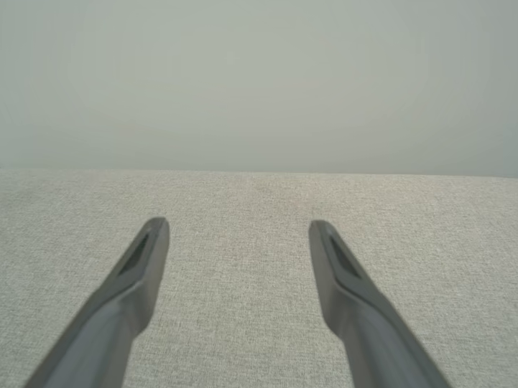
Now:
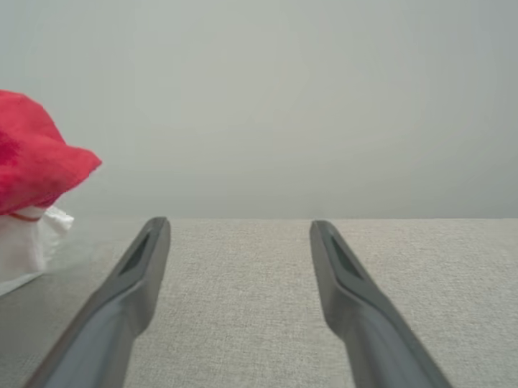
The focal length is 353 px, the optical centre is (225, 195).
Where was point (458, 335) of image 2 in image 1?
[386, 268]
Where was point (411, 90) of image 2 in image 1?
[370, 50]
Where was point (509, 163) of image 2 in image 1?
[454, 124]
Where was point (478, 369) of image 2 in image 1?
[399, 295]
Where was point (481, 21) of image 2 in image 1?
out of view
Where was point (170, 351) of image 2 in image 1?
hidden
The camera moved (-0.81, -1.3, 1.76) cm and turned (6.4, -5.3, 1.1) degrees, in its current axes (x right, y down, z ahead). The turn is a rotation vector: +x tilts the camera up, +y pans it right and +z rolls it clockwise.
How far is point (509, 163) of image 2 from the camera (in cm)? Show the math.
Same point in image 1: (454, 124)
Lens distortion: too large to triangulate
Depth by eye: about 53.9 cm
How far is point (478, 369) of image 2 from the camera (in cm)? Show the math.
Same point in image 1: (399, 295)
Lens distortion: too large to triangulate
Depth by eye: about 22.4 cm
